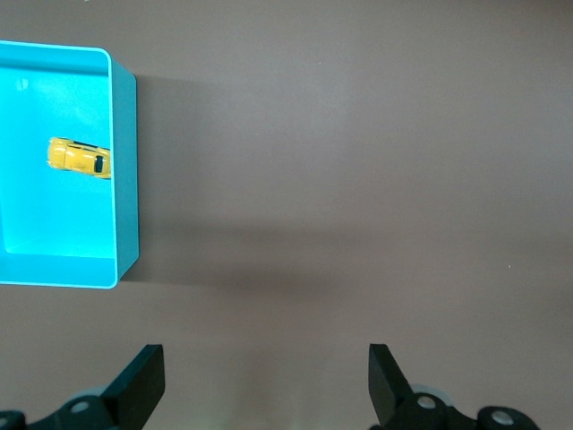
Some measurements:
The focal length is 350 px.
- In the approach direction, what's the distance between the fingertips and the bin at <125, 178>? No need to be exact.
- Projected onto the approach axis, the distance from the fingertips to the bin at <125, 178> comes to 13 in.
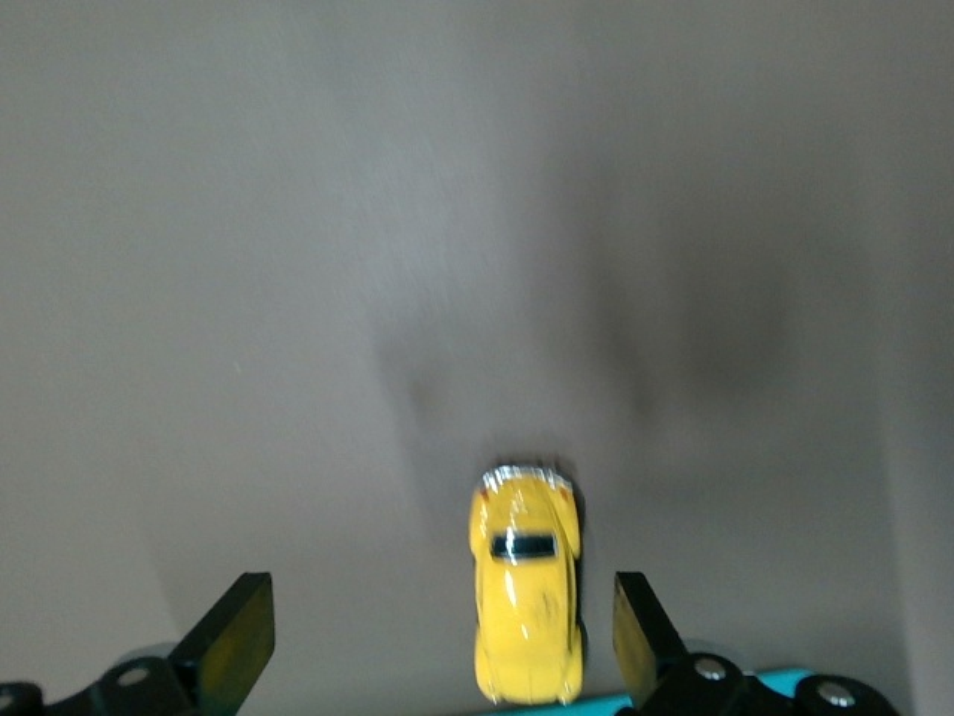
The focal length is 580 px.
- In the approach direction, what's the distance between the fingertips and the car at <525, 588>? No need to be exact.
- Projected onto the approach axis, the distance from the fingertips to the car at <525, 588> comes to 2 in.
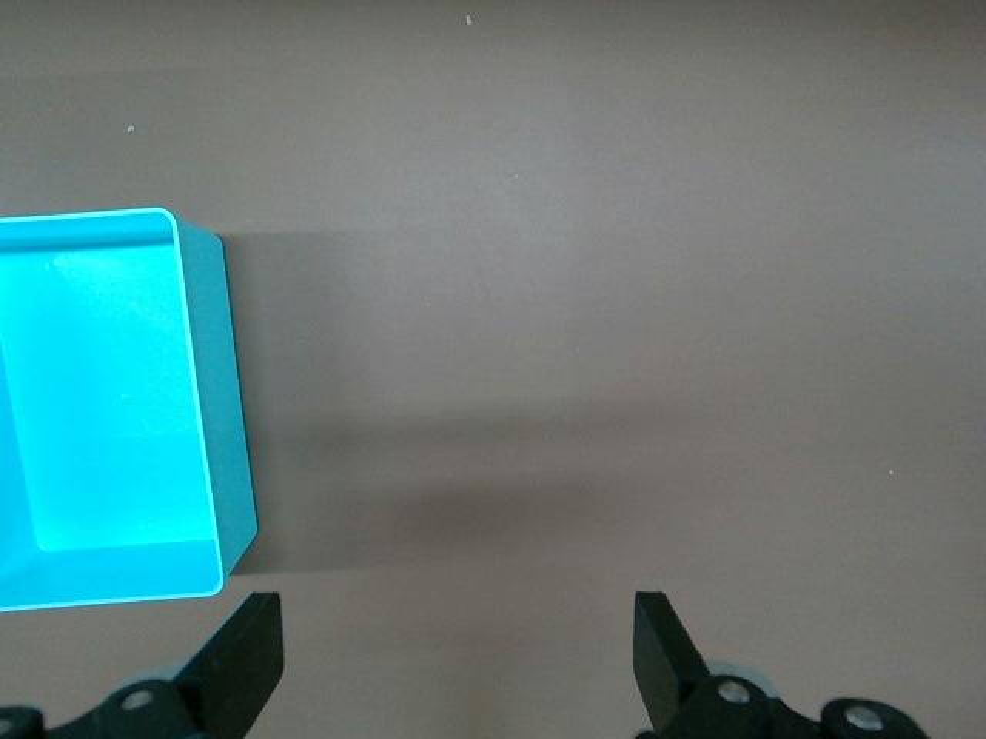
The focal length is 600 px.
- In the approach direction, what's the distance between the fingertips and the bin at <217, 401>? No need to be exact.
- Projected onto the approach axis, the distance from the fingertips to the bin at <217, 401> comes to 14 in.
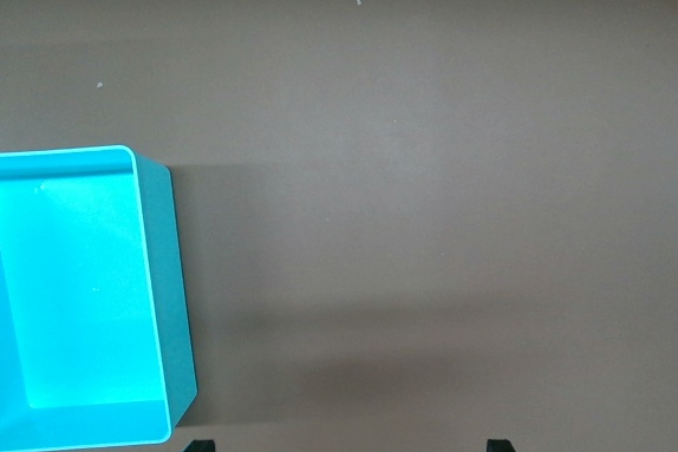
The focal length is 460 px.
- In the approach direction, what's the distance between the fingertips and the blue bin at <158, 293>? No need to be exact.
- Projected onto the approach axis, the distance from the fingertips to the blue bin at <158, 293> comes to 13 in.
